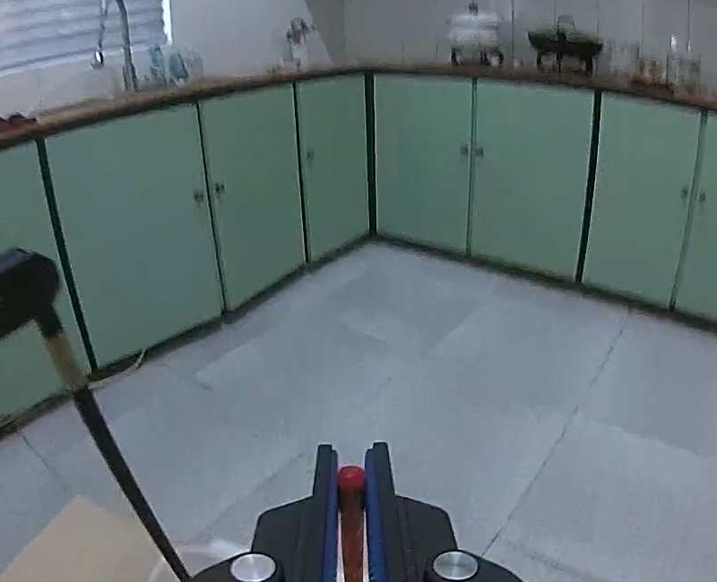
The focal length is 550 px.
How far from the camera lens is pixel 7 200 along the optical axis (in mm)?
1158

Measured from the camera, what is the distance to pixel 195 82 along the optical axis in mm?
1857

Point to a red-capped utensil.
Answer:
(352,543)

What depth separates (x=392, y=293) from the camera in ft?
6.65

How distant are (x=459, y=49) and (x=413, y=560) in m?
2.31

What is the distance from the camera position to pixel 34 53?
155.0cm

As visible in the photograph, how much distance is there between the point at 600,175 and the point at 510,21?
96.6cm

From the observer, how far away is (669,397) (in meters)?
1.37

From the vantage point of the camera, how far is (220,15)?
2121 millimetres

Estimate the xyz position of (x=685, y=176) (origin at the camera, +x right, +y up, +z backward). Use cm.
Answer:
(106.7, 38.5, -155.1)

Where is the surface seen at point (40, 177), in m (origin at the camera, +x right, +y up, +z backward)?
(-0.804, 0.298, -1.216)

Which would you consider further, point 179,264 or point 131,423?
point 179,264

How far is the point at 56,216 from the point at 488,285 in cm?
150.1

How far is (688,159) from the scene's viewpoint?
4.994 feet

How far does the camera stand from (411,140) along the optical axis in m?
2.18

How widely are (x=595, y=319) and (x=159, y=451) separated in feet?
4.78

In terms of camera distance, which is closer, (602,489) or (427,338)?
(602,489)
